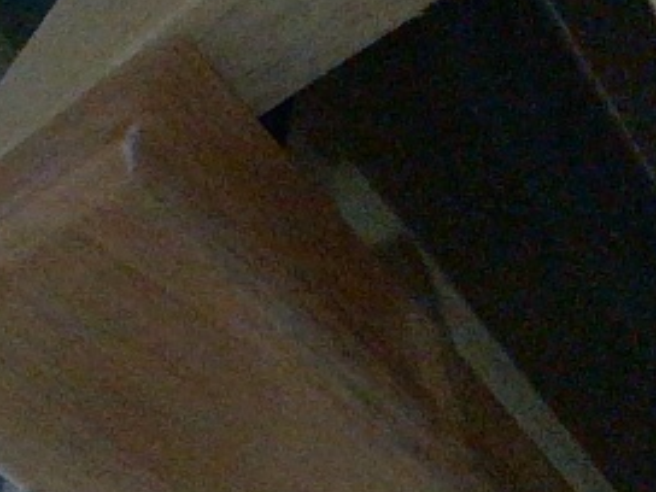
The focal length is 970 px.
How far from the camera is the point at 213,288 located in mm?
87

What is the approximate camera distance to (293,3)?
0.287 feet

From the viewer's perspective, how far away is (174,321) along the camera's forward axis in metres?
0.090

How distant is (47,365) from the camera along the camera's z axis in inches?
3.77

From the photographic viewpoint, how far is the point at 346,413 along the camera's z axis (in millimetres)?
95

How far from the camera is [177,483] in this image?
105mm

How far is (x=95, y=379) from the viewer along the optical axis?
0.096m

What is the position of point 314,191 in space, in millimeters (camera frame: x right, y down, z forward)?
(-2, -5, 102)

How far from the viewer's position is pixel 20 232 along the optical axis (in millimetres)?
87

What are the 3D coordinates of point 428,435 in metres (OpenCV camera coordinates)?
(0.010, 0.020, 0.099)

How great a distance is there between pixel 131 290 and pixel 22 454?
30 mm

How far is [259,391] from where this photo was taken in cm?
9.4

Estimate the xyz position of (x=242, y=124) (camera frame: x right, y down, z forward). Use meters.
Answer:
(-0.008, -0.012, 0.095)
